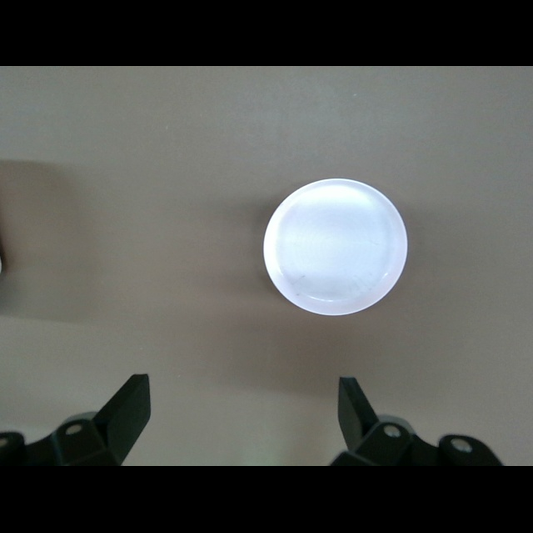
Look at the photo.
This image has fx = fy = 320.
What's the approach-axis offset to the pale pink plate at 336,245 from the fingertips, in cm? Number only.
27.7
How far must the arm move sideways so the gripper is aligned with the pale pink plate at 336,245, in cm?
right 10.5
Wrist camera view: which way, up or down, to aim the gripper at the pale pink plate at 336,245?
up
